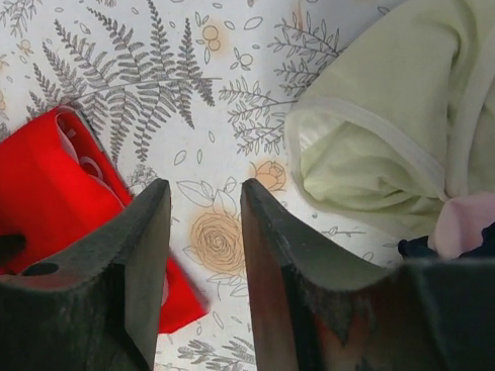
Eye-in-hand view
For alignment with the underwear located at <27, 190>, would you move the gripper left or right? Left.
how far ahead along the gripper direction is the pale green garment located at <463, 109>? 3.8 centimetres.
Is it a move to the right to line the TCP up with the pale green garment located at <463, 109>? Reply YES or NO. YES.
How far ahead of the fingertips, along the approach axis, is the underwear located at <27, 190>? 8.4 centimetres.
